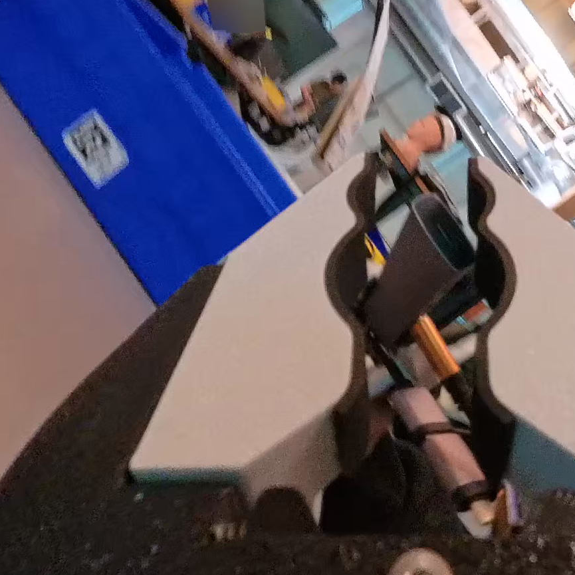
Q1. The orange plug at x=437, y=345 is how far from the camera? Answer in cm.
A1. ~18.5 centimetres.

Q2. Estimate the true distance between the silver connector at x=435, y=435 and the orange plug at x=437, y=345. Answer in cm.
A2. ~3.2 centimetres.

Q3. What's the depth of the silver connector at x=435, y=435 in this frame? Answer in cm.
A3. ~19.1 centimetres.

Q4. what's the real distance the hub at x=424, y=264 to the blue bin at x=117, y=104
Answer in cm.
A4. ~32.0 centimetres.

